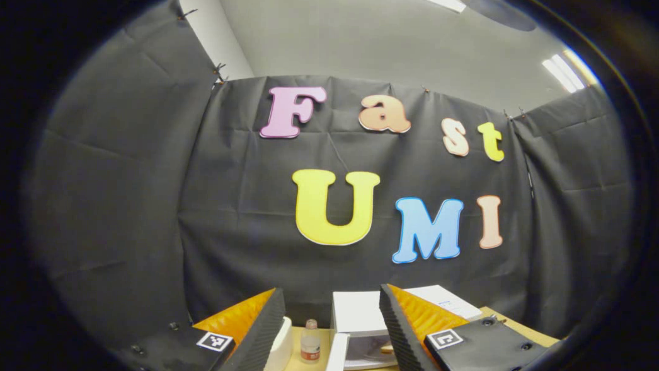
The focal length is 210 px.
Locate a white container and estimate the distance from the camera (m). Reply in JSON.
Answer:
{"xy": [280, 346], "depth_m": 0.369}

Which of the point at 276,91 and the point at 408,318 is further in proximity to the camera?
the point at 276,91

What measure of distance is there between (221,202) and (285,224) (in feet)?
0.939

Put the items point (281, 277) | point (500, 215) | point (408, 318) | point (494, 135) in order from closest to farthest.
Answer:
1. point (408, 318)
2. point (281, 277)
3. point (500, 215)
4. point (494, 135)

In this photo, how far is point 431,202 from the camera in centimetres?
81.3

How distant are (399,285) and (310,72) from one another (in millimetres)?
2567

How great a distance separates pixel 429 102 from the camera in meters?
0.956

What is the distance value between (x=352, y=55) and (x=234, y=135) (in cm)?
183.9

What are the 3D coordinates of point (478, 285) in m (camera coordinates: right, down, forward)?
(0.757, 0.553, 0.684)

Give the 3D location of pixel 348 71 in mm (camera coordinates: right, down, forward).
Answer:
(226, -1559, 2060)

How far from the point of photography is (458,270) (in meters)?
0.727

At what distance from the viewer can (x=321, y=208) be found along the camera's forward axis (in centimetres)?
77.5

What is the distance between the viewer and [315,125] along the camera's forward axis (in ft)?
2.936

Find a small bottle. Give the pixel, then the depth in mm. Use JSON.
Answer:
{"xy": [309, 341], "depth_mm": 421}

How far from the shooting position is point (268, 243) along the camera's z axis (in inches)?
28.05

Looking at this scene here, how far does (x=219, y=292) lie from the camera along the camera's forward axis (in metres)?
0.642

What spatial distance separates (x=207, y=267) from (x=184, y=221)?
240 mm

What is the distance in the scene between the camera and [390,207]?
0.802m

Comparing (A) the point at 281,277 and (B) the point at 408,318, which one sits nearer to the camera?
(B) the point at 408,318
